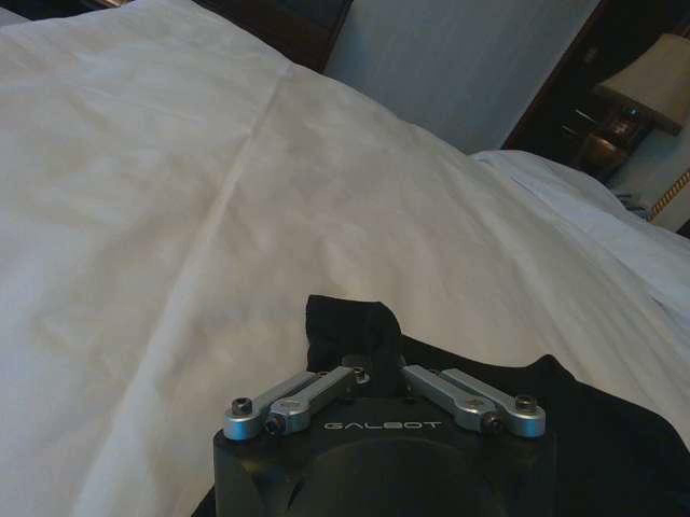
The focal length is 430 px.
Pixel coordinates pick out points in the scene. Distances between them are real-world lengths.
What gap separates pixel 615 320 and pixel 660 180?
1.929 metres

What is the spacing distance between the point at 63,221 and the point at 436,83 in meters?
3.242

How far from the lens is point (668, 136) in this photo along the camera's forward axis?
2.069 meters

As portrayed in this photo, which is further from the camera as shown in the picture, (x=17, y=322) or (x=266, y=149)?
(x=266, y=149)

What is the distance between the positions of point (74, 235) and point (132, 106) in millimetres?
241

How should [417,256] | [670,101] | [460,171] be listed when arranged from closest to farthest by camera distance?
[417,256]
[460,171]
[670,101]

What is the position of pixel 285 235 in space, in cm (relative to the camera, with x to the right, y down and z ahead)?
(-5.0, -2.4, 34.2)

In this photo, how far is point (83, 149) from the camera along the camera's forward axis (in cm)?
31.4

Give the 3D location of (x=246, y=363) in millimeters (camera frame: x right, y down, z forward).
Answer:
(-51, 50, 216)

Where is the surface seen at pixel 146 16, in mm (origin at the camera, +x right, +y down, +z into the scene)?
(-367, -453, 770)

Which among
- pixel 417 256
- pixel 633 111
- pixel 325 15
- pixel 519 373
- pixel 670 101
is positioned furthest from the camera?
pixel 325 15

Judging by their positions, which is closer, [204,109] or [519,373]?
[519,373]

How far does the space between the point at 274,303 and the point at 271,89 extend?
1.737 ft

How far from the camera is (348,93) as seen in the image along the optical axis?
1.032m

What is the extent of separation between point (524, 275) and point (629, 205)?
1689 mm

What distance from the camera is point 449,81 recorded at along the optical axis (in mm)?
3095

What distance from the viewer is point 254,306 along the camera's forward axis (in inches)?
9.96

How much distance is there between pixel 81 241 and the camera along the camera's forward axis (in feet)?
0.749

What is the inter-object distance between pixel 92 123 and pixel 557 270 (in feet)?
1.941

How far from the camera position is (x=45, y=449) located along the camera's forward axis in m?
0.146

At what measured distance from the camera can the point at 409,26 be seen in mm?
2875

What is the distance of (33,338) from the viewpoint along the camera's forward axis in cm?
17.5

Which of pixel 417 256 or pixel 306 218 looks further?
pixel 417 256
